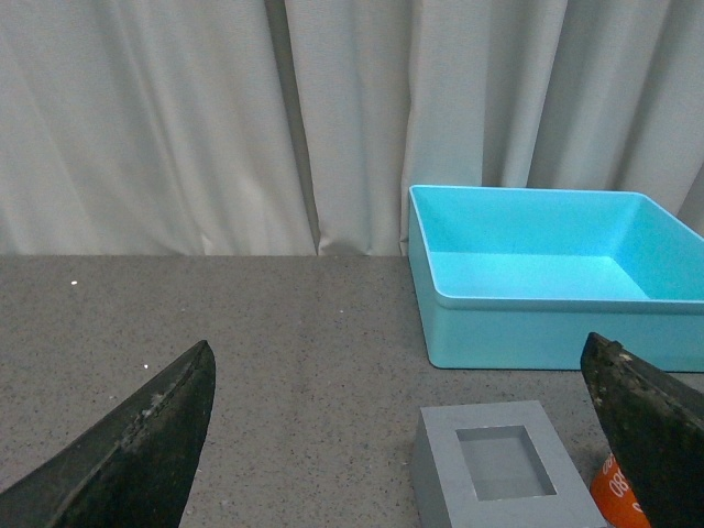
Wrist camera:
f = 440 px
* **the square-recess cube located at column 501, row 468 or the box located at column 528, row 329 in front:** The square-recess cube
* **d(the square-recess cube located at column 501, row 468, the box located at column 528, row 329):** 15.1 centimetres
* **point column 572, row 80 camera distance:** 53.1 centimetres
